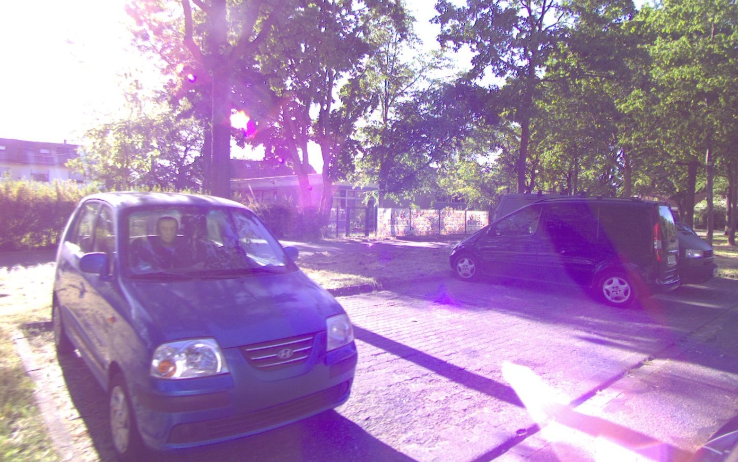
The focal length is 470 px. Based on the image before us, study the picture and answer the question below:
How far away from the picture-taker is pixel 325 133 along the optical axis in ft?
70.9

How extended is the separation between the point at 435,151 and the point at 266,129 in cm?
822

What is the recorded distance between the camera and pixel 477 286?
9.29 meters

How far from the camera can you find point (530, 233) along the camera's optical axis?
921 cm

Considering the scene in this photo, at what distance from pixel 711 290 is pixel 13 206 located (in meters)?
17.2

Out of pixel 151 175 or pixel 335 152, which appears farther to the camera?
pixel 151 175

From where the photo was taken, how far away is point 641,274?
26.3ft

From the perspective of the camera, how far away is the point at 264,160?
2229 centimetres

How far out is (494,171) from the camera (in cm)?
3041

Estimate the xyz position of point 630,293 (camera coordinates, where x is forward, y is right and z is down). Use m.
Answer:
(8.11, 4.32, 0.99)

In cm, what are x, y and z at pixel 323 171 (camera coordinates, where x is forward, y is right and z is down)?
(2173, -215, -269)

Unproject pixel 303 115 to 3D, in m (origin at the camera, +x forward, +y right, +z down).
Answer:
(21.88, -3.10, -5.27)

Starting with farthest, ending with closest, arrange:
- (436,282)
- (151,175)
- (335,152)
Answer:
1. (151,175)
2. (335,152)
3. (436,282)

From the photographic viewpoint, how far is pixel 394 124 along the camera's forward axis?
24687mm

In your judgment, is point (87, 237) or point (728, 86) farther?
point (728, 86)

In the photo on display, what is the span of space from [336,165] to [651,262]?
1632cm

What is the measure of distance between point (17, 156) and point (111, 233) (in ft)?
218

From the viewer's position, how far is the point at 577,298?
8485 millimetres

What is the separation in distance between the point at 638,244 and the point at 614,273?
63 centimetres

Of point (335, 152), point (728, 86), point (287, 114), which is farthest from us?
point (335, 152)

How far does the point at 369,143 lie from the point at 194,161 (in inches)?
609

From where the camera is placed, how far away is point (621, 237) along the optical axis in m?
8.22

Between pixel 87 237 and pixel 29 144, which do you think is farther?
pixel 29 144
